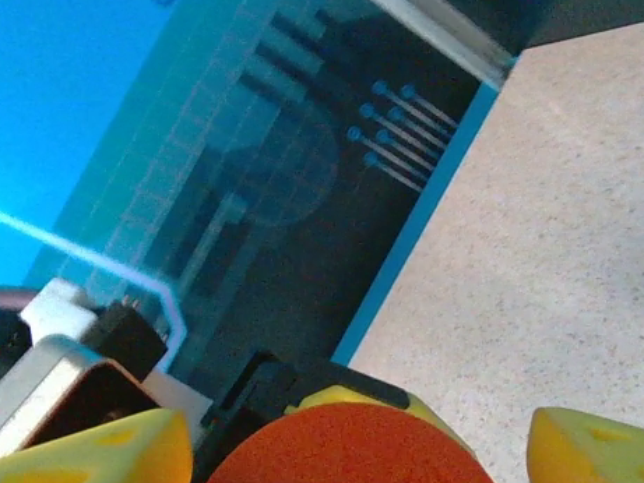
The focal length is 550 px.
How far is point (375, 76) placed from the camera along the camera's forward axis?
760mm

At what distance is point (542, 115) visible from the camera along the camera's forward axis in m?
0.615

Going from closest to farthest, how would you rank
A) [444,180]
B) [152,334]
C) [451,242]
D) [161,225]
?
[152,334], [451,242], [161,225], [444,180]

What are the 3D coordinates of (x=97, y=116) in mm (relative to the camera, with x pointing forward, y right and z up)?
(674, -273, 152)

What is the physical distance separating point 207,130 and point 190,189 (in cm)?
7.9

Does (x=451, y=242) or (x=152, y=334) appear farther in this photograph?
(x=451, y=242)

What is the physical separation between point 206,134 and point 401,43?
0.302m

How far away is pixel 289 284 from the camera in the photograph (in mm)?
776

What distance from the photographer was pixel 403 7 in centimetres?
73.4

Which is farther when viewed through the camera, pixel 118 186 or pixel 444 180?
pixel 444 180

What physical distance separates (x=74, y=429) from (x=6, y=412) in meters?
0.016

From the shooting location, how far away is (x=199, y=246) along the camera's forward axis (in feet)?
2.401

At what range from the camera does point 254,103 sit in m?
0.722

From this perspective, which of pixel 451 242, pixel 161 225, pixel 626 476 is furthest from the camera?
pixel 161 225

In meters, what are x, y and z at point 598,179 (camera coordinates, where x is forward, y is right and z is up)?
(0.488, 0.255, 0.057)

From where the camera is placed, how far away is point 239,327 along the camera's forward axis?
0.765 metres

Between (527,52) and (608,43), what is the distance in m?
0.153

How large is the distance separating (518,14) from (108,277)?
611 mm

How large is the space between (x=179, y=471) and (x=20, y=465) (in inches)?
1.00

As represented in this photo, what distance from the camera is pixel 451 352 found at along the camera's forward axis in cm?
56.0

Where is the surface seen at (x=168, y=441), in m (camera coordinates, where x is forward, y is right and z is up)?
(0.085, -0.023, -0.031)

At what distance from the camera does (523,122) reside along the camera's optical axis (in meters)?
0.642

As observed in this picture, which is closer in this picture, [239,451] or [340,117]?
[239,451]
